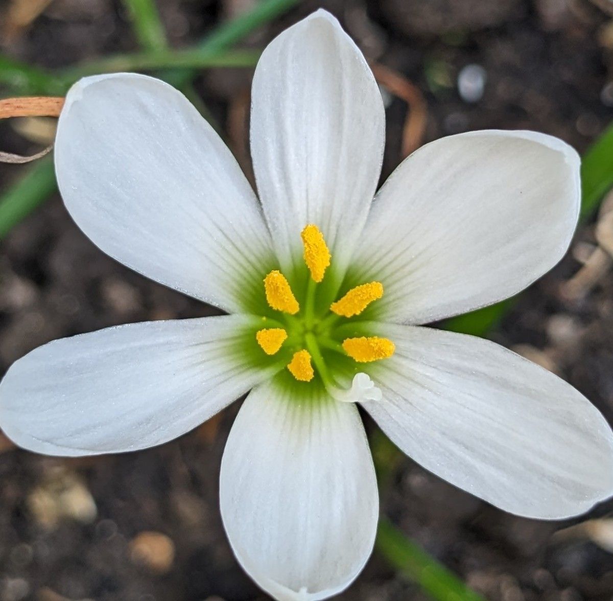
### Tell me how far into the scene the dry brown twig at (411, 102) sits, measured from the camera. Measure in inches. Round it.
Looks like 6 in.

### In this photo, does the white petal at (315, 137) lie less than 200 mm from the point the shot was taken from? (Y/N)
Y

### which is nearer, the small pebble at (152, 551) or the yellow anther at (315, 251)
The yellow anther is in front.

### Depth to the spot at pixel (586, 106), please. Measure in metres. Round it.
I'd estimate 0.15 m.

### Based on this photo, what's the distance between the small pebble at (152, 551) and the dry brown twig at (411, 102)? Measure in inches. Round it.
Looks like 2 in.

